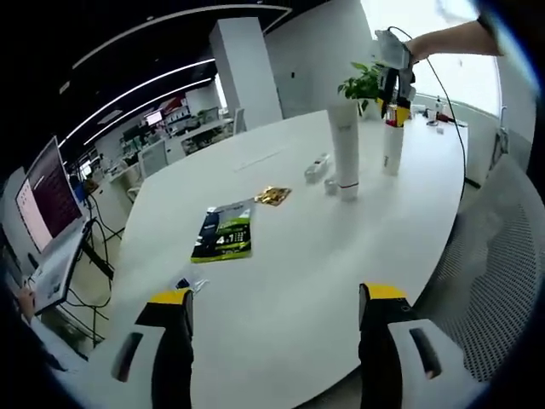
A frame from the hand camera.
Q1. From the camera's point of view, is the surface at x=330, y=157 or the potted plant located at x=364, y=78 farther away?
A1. the potted plant located at x=364, y=78

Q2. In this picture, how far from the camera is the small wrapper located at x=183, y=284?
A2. 250 mm

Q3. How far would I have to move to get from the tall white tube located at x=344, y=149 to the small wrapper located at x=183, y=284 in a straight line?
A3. 350 mm

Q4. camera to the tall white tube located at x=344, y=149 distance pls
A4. 277 mm

